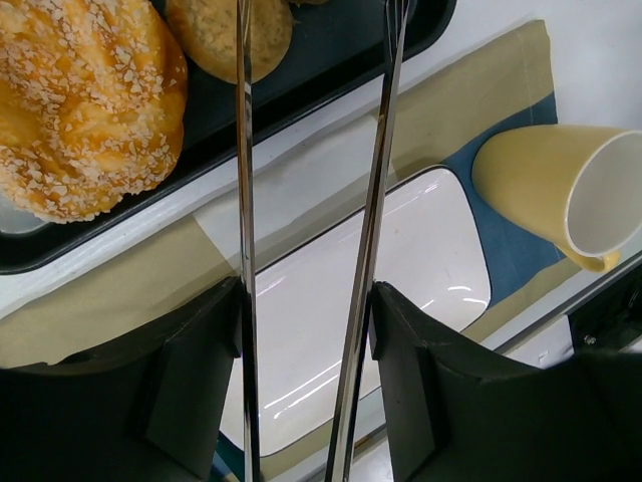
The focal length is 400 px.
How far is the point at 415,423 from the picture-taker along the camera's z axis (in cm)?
8.0

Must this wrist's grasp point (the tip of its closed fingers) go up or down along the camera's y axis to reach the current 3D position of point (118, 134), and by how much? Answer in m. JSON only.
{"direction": "up", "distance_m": 0.062}

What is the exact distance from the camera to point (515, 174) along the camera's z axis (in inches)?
10.81

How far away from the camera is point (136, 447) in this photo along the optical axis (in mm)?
71

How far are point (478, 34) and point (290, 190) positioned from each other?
7.05 inches

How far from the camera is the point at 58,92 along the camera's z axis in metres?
0.18

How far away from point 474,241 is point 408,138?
0.329ft

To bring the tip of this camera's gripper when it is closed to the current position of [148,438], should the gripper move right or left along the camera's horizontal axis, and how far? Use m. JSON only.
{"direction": "left", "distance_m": 0.026}

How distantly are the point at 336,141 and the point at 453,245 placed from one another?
128 mm

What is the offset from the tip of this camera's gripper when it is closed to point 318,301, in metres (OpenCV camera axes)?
(0.004, 0.026, 0.149)

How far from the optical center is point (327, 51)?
25.4 centimetres

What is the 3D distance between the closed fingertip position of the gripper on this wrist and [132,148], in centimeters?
9.4

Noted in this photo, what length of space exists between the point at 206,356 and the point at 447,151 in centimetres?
25.5

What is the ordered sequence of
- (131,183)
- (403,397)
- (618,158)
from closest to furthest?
(403,397) < (131,183) < (618,158)

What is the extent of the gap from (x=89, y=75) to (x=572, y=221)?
0.31 meters

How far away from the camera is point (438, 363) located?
0.235 ft

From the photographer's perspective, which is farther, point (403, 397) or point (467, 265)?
point (467, 265)

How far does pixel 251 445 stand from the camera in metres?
0.15

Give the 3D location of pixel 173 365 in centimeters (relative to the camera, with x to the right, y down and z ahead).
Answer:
(-3.2, 2.6, 8.5)

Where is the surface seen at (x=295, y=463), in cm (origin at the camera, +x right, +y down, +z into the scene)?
(-2.4, 20.8, 37.2)

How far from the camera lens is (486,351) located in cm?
8.3

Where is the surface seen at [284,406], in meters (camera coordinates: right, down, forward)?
(-0.029, 0.129, 0.315)

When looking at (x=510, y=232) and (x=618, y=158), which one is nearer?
(x=618, y=158)

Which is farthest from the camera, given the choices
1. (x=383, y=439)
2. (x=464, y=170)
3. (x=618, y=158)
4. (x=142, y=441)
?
(x=383, y=439)

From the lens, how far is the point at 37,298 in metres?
0.25

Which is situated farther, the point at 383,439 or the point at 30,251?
the point at 383,439

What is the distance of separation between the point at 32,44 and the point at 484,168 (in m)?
0.29
